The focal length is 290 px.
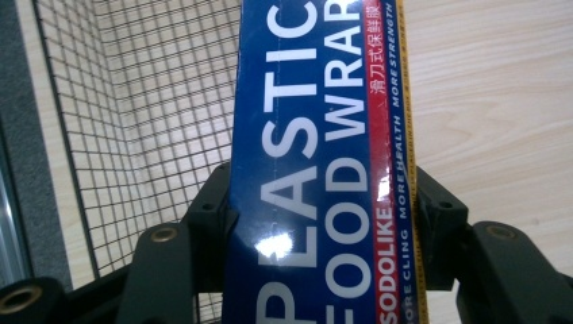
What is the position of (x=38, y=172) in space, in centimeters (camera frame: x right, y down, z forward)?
(-80.1, 3.2, 93.8)

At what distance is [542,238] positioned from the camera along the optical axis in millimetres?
253

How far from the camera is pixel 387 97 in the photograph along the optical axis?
0.081 meters

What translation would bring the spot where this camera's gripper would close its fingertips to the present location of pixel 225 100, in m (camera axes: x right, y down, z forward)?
(-0.065, -0.063, 0.148)

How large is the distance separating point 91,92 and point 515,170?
1.256 feet

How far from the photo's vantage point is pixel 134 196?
0.851 ft

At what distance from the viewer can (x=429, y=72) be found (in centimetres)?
26.0

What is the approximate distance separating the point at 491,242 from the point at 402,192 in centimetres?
2.1

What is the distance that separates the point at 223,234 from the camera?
2.96 inches

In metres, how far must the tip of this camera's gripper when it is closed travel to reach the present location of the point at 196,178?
0.173

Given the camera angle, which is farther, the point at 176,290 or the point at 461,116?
the point at 461,116

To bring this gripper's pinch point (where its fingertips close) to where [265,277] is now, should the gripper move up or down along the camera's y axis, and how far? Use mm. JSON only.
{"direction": "down", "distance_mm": 21}

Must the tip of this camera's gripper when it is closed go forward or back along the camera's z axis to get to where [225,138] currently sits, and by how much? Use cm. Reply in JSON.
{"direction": "forward", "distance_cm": 14.8}

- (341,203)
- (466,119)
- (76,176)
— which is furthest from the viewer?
(466,119)

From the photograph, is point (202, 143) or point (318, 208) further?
point (202, 143)

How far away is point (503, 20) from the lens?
260 millimetres

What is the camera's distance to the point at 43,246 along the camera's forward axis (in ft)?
3.072

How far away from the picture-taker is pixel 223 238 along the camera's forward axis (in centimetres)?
7.5

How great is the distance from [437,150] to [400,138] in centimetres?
20.6

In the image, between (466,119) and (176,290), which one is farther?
(466,119)

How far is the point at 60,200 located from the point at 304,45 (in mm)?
279

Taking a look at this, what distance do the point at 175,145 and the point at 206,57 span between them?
0.275 ft

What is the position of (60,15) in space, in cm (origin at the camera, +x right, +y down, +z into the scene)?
(-19.4, -12.6, 24.9)

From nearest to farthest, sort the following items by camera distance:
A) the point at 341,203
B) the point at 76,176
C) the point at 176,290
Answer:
the point at 176,290, the point at 341,203, the point at 76,176

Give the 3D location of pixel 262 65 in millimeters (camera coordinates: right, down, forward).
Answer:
(-7, -29, 88)

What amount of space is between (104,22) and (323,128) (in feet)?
0.924

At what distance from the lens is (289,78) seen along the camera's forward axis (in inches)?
3.36
